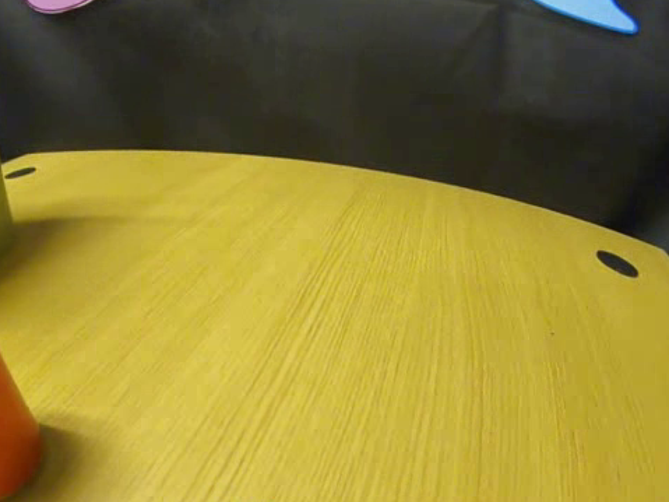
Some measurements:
the depth at the surface at 415,478? Measure in cm. Answer in a sentence.
It's 17.9 cm away.
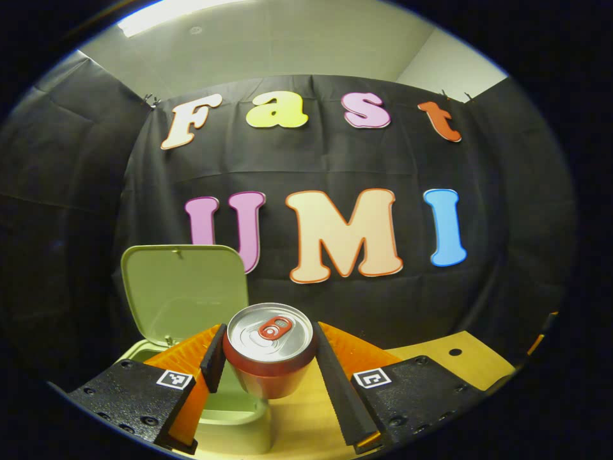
the depth at the pop can @ 268,348? Measure in cm. Answer in a sentence.
It's 10.3 cm away.
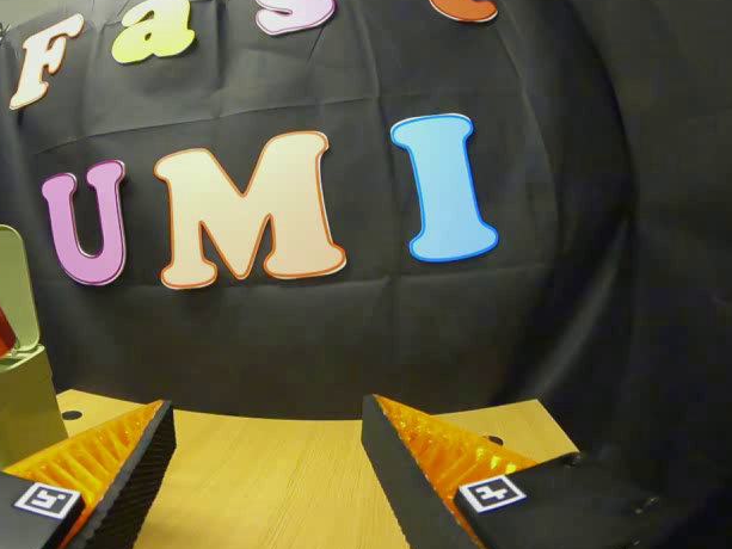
the depth at the raised lid @ 5,269? Measure in cm. Answer in a sentence.
It's 34.6 cm away.
